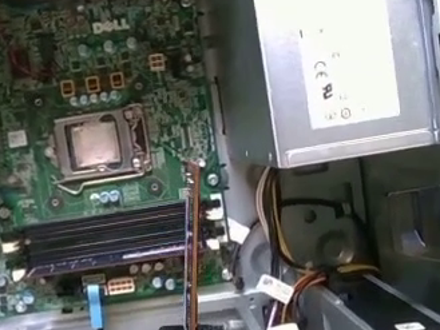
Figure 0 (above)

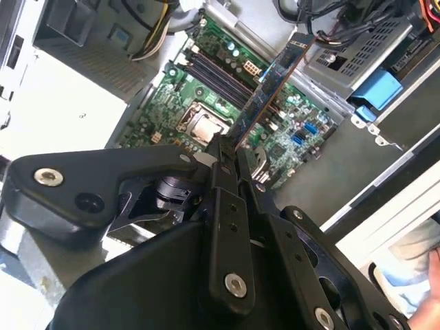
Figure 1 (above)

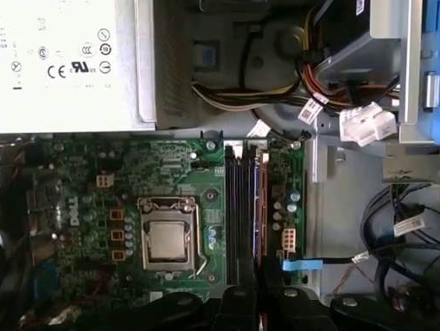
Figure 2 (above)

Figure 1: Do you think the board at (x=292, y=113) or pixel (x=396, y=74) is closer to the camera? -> pixel (x=396, y=74)
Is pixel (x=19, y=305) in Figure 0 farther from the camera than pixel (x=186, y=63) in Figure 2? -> yes
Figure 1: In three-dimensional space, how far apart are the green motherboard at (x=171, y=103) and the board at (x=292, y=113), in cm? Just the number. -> 17.0
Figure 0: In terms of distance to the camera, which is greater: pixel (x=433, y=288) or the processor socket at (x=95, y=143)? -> processor socket at (x=95, y=143)
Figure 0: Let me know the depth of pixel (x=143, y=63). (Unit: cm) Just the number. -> 38.6
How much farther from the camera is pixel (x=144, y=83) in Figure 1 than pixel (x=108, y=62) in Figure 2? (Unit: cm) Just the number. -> 15.1
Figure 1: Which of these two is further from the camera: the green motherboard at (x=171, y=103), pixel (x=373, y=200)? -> green motherboard at (x=171, y=103)
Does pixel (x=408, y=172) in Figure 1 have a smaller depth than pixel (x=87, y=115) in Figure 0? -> yes
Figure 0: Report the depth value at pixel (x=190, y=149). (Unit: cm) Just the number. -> 39.3
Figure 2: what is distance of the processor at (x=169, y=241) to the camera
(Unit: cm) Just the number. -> 30.0
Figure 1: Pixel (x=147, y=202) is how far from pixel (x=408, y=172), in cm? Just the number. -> 25.9
